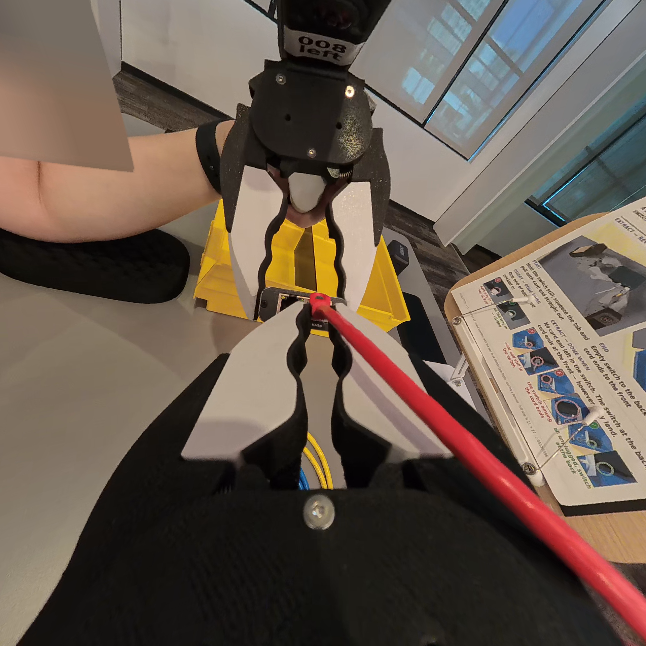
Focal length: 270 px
measured depth of the surface at (31, 502)	8.0 in
measured distance the surface at (447, 201) to the surface at (226, 112)	99.2 in
more distant of the surface at (226, 112) / the surface at (40, 370)	the surface at (226, 112)
estimated 3D distance, the surface at (31, 502) to the surface at (168, 380)	5.0 in
the surface at (186, 96) depth value	86.3 in
